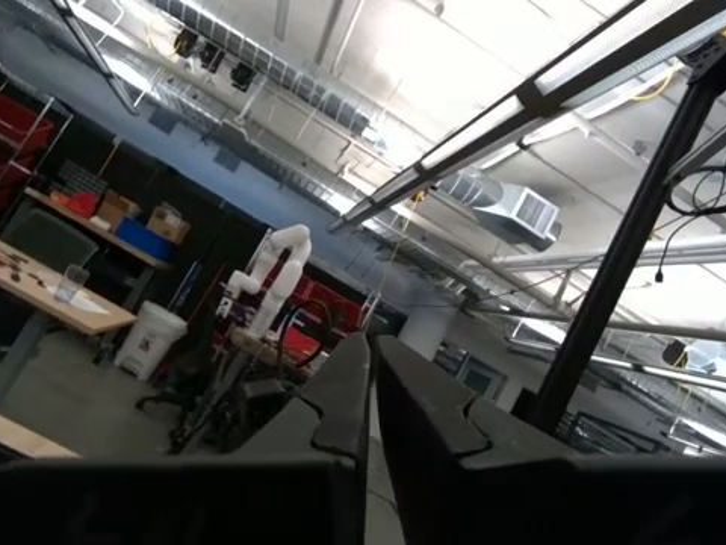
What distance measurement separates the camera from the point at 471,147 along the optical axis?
255.7 cm

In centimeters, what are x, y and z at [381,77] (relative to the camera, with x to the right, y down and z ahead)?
(13.1, -140.8, 357.2)

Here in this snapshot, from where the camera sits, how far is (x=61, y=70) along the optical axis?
441.1 centimetres

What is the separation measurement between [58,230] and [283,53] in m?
2.045

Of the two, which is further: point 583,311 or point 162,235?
point 162,235

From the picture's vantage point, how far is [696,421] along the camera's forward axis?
4.813m

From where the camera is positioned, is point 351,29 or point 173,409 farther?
point 173,409

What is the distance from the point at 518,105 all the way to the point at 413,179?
1.418 metres

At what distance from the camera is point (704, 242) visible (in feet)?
9.655

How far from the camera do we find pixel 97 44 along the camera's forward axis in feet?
14.080

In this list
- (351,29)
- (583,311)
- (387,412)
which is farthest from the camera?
(351,29)

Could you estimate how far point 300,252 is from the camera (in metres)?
2.452

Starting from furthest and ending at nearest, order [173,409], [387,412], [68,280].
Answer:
[173,409], [68,280], [387,412]

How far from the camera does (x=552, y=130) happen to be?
10.757ft

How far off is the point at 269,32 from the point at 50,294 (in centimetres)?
258.7

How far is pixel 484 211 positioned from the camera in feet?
12.476

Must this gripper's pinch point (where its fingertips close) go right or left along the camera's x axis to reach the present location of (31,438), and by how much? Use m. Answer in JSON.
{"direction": "left", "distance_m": 0.506}

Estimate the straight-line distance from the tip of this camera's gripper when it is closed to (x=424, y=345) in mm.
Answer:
5188

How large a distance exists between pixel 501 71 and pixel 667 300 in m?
2.374

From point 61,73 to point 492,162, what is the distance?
4.018m

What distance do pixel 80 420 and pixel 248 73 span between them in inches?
121.07

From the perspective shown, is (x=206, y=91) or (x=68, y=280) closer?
(x=68, y=280)

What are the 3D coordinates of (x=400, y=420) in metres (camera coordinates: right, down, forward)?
(0.006, 0.026, 0.085)

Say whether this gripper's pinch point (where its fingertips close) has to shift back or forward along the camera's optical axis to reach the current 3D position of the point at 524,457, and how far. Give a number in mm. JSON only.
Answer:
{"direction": "back", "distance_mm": 52}

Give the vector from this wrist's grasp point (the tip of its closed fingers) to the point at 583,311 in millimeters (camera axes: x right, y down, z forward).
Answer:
(325, 38, 643)

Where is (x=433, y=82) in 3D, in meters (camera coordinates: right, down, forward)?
(0.471, -1.287, 3.365)

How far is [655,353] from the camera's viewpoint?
464.0 cm
